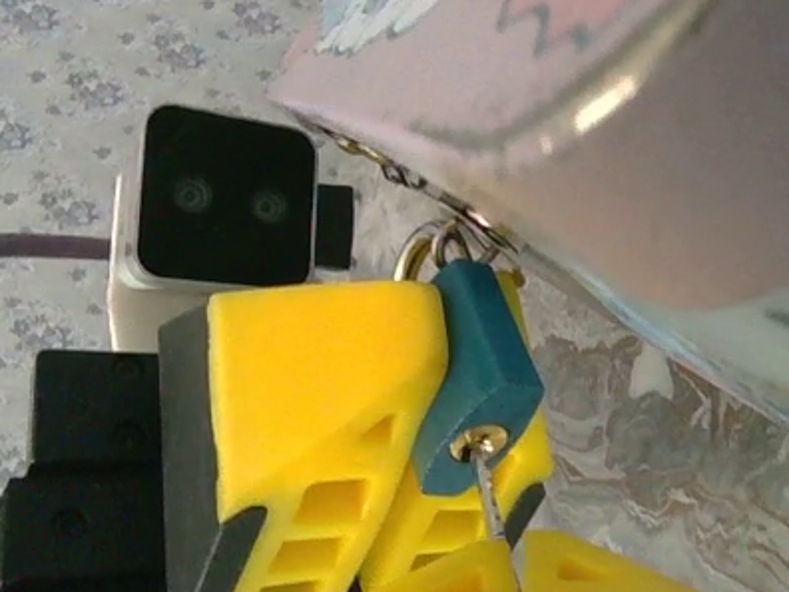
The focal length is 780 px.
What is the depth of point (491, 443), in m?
0.11
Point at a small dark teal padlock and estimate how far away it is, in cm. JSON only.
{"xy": [487, 403], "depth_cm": 10.1}
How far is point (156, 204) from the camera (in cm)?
17.3
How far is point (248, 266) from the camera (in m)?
0.18
